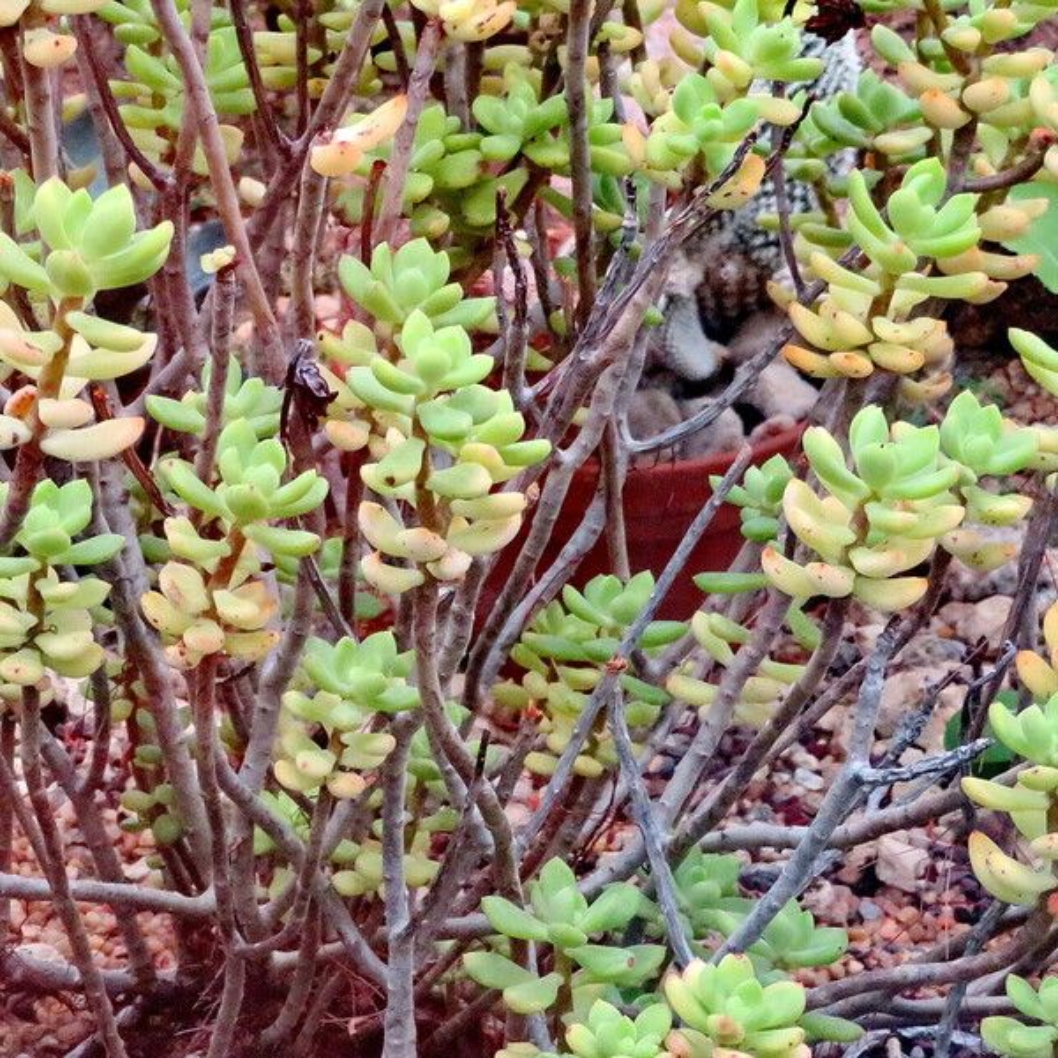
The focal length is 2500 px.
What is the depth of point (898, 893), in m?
0.660
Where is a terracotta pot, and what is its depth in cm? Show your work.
Position in the image: (655, 522)
Edge pixels: (485, 586), (799, 438)
Apparent size = sqrt((799 - 485)^2 + (586 - 438)^2) = 347 px
Physical size ≈ 10.0 cm
Depth = focal length * physical size / apparent size = 2500 * 10.0 / 347 = 72.0 cm
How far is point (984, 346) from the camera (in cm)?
88.3
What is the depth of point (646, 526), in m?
0.722
